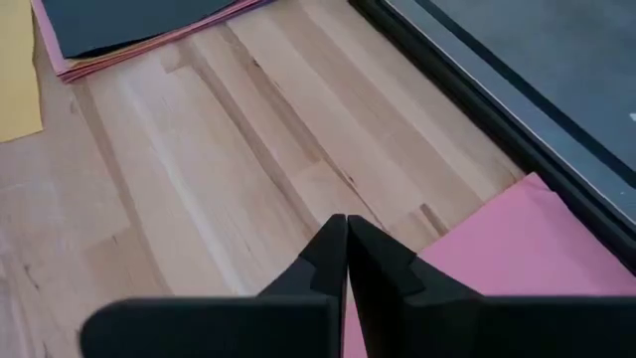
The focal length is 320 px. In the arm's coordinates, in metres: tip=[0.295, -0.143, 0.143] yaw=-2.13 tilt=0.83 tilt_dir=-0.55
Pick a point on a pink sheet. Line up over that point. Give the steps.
Pink sheet: pixel (497, 248)
Where the gripper would land: (330, 294)
Gap right in the image: about 0.136 m
Gap up in the image: about 0.037 m
Image right, in the arm's axes = (cos(yaw), sin(yaw)) = (cos(-2.13), sin(-2.13)) = (-0.531, -0.848)
Image up, in the arm's axes = (-sin(yaw), cos(yaw)) = (0.848, -0.531)
Move = gap right * image right + gap up * image up = 0.136 * (-0.531, -0.848) + 0.037 * (0.848, -0.531) = (-0.041, -0.135) m
New position = tip + move = (0.295, -0.143) + (-0.041, -0.135) = (0.254, -0.278) m
Length of the move = sqrt((-0.041)^2 + (-0.135)^2) = 0.141 m
Lined up before moving (within 0.02 m)? 0.141 >= 0.02, so no
